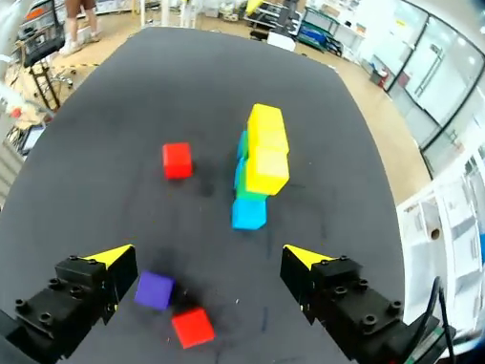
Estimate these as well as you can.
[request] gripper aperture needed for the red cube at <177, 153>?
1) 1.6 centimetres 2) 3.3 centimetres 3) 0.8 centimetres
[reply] 2) 3.3 centimetres
